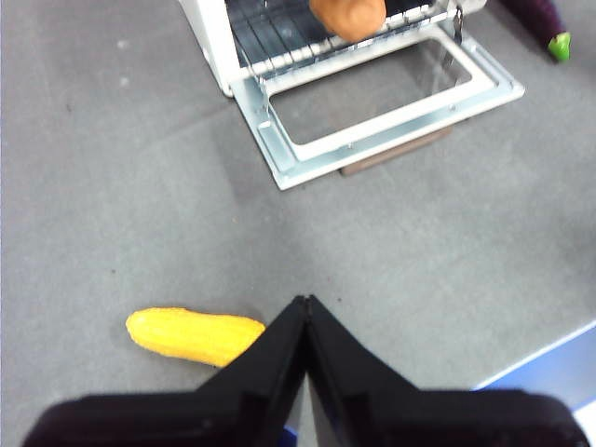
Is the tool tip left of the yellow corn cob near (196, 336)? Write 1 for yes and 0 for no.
0
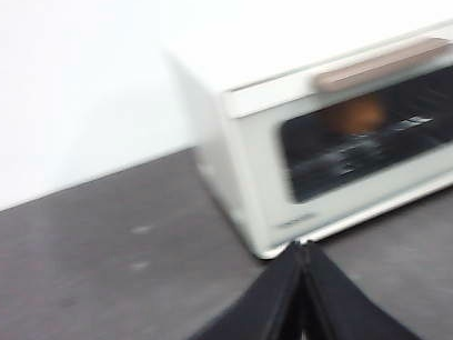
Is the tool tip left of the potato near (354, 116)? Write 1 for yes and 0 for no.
1
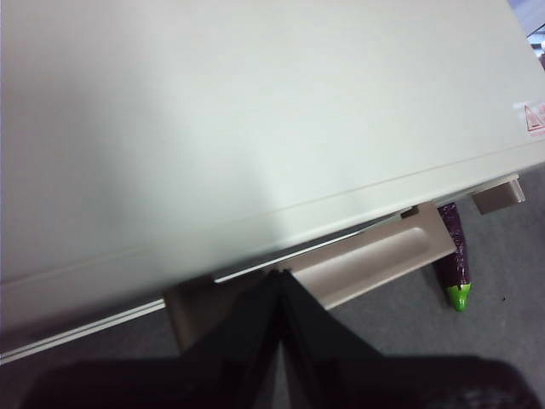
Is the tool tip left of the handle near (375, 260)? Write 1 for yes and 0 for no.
1
